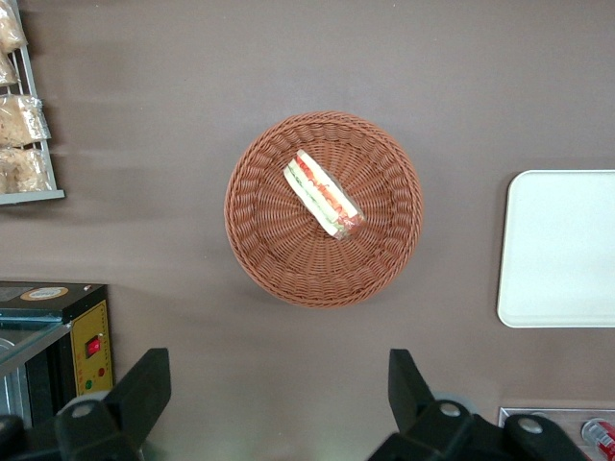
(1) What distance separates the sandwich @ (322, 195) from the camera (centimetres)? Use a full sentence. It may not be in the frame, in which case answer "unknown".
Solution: The z-distance from the camera to the sandwich @ (322, 195) is 50.4 centimeters.
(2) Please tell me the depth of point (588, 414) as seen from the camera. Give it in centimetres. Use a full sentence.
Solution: The camera is separated from point (588, 414) by 66.8 centimeters.
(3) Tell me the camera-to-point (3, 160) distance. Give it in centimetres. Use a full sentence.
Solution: The depth of point (3, 160) is 55.4 centimeters.
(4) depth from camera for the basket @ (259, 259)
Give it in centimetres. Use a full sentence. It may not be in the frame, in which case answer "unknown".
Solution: The basket @ (259, 259) sits 58.9 centimeters from the camera.
